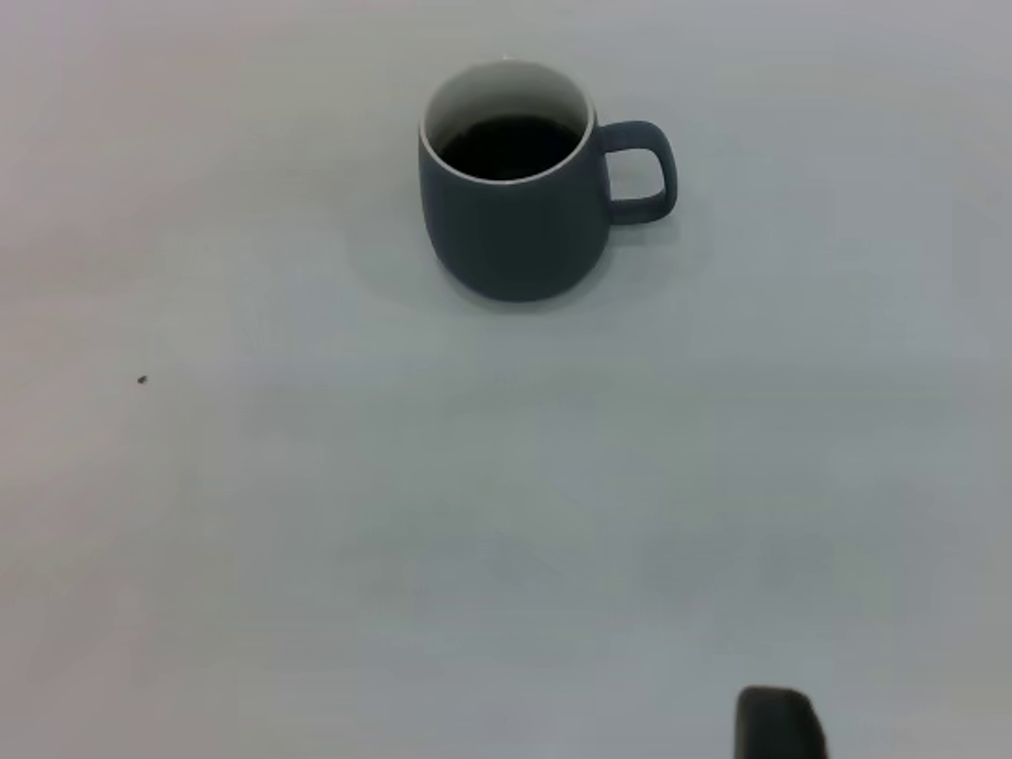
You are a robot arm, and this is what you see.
Q: What width must the gripper clear to close on the cup in millimetres? Reply in plain English.
A: In reality, the cup is 105 mm wide.
Q: What distance separates the cup from the camera in millimetres? Reply in plain English.
A: From the look of it, the cup is 535 mm from the camera.
